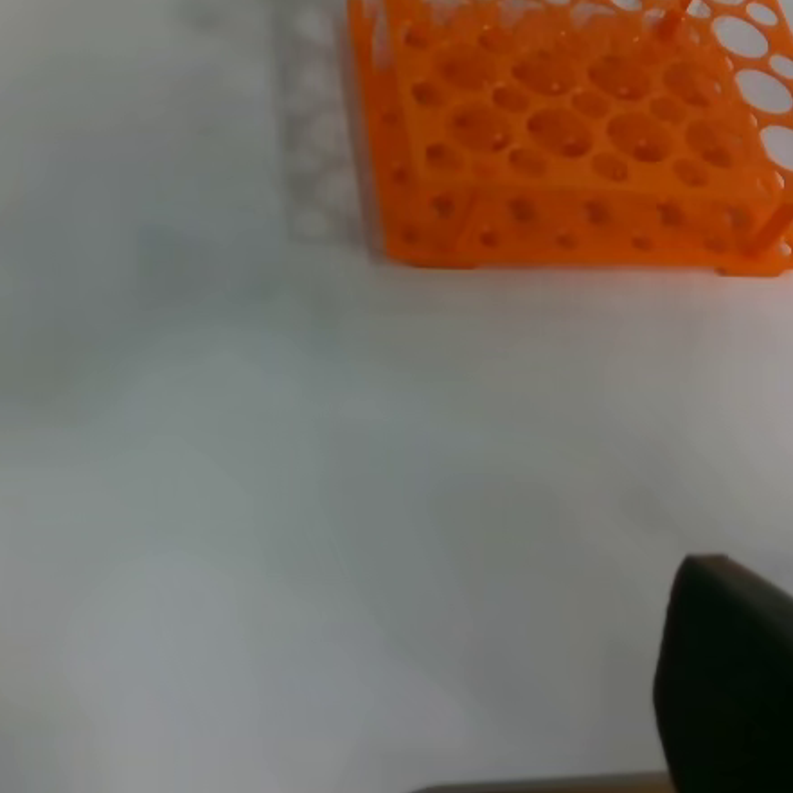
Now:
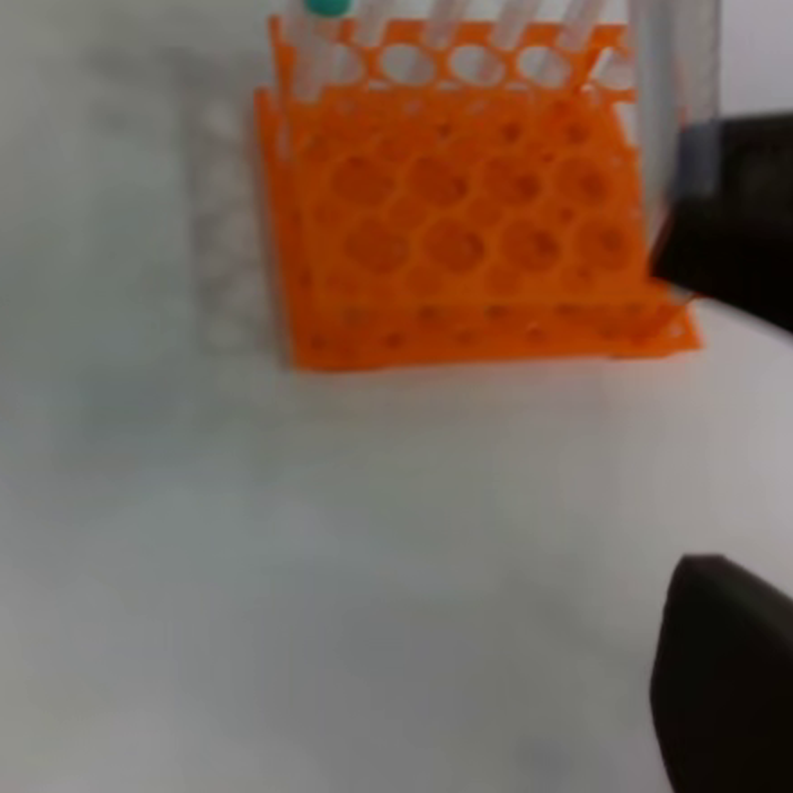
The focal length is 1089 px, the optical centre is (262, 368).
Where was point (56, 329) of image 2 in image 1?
[140, 208]
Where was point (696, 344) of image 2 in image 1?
out of view
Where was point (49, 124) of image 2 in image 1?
[139, 20]
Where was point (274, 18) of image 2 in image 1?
out of view
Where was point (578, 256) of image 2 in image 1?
[689, 153]
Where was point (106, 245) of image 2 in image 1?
[193, 134]
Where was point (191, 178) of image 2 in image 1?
[281, 78]
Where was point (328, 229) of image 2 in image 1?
[428, 107]
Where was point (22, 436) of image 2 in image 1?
[103, 305]
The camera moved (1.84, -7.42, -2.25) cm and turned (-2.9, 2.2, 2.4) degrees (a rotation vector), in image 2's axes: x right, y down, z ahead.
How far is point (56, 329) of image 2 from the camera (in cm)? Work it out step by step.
Match in image 1: (140, 208)
Lens distortion: small
Without the rotation = (140, 208) rotated by (2.9, -2.2, -2.4) degrees = (88, 156)
Disparity in y = 156 - 329 = -173 px
Pixels from centre = 156 - 368 = -212 px
Depth = (focal length · move down - pixels from centre · move ahead) / disparity = (1089 · (-7.42) - (-212) · (-2.25)) / (-173) = (-8080.38 - 477) / (-173) = -8557.38 / (-173) = 49.5 cm
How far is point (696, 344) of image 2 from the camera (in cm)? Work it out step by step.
Match in image 1: out of view, so can't triangulate
Depth ≈ 54.7 cm
